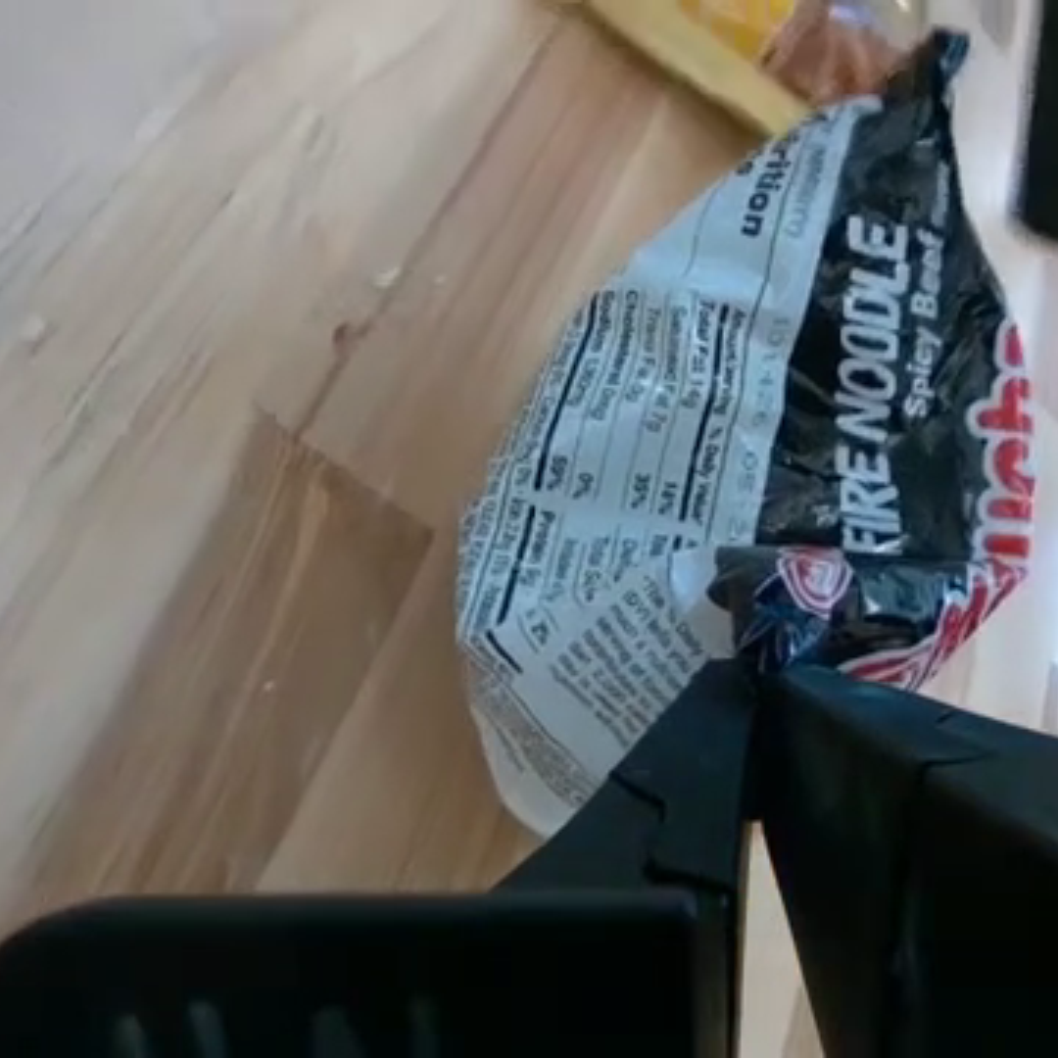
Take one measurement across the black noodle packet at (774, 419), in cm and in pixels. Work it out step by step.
Real size ≈ 8.7 cm
Endpoints: (459, 545), (1011, 326)
Apparent size = √((1011 - 459)² + (545 - 326)²) = 594 px
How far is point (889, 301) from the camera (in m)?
0.137
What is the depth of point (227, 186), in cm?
17.4
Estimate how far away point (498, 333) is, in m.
0.209
